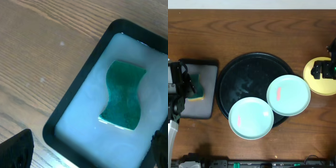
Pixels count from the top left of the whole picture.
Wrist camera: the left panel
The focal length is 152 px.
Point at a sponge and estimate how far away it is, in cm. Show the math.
Pixel: (123, 95)
Endpoints: (118, 126), (128, 63)
Span in pixels = √((128 − 118)² + (126 − 63)²) = 64 px
Physical span ≈ 11.5 cm
Distance = focal length × physical span / span in pixels = 152 × 11.5 / 64 = 27.3 cm
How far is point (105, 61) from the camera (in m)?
0.312
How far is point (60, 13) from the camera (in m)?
0.351
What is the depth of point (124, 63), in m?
0.278
